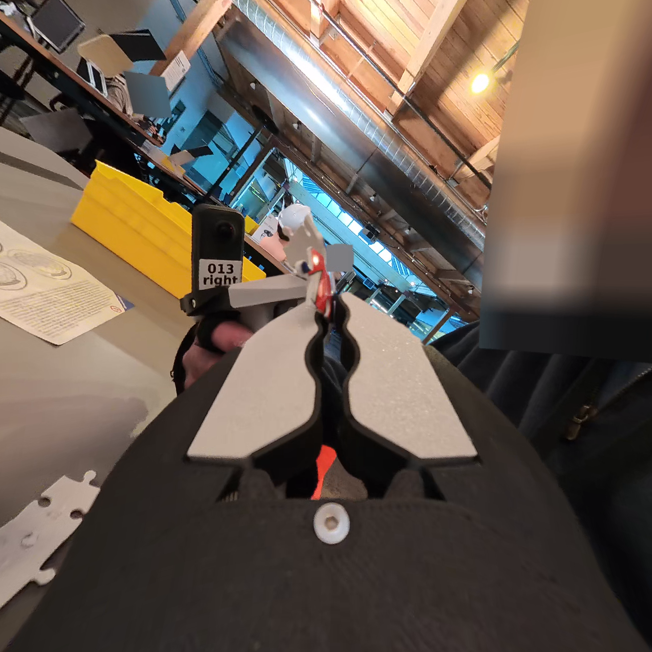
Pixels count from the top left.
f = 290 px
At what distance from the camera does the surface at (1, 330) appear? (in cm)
22.6 centimetres

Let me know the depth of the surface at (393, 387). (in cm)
7.9 centimetres

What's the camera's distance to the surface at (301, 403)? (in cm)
7.6 centimetres

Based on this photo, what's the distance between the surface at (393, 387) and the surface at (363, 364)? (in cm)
1.2 centimetres

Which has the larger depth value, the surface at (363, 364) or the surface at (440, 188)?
the surface at (440, 188)

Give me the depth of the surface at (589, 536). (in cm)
17.2 centimetres

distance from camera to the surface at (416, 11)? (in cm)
269.1 centimetres

